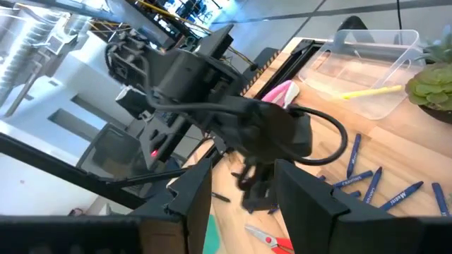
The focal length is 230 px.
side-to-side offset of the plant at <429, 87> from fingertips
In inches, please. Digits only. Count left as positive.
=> -10.1
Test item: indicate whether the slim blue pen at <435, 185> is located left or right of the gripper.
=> right
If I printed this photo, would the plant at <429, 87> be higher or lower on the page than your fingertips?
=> higher
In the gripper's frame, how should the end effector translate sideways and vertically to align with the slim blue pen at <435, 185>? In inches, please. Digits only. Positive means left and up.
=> (-10.4, -4.6)
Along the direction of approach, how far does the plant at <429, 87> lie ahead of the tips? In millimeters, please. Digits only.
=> 201
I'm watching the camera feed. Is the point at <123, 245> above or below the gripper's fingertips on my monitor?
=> below
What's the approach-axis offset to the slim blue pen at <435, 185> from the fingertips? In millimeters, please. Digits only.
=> 153
